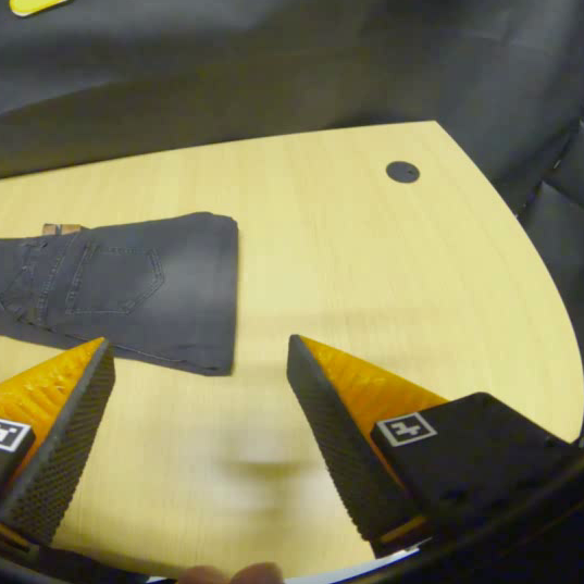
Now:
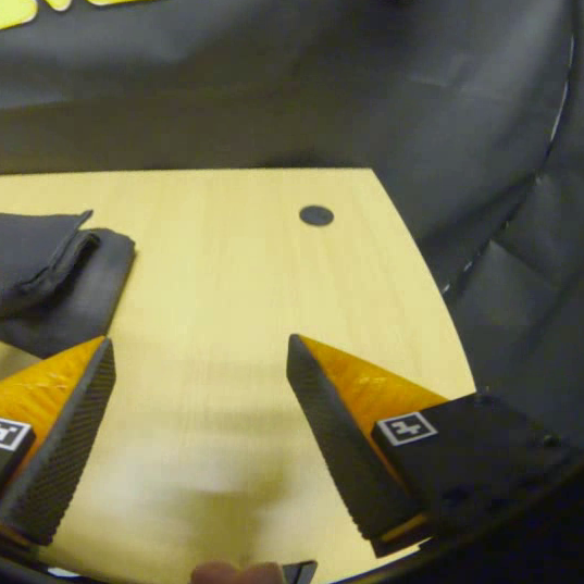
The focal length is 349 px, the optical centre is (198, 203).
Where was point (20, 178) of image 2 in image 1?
[75, 171]
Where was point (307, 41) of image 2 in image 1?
[372, 1]
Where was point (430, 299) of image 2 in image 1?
[520, 244]
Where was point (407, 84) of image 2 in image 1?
[463, 40]
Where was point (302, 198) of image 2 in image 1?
[385, 155]
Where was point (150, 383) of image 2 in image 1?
hidden
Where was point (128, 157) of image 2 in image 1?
[198, 133]
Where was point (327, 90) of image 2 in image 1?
[395, 49]
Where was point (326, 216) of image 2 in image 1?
[412, 172]
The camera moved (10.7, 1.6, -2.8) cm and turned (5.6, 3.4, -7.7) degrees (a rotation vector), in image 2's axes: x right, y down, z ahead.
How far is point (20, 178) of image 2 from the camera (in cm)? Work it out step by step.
Same point in image 1: (75, 171)
Lens distortion: too large to triangulate
Depth: about 67.5 cm
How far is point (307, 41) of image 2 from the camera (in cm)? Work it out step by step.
Same point in image 1: (372, 1)
Lens distortion: too large to triangulate
Depth: about 45.7 cm
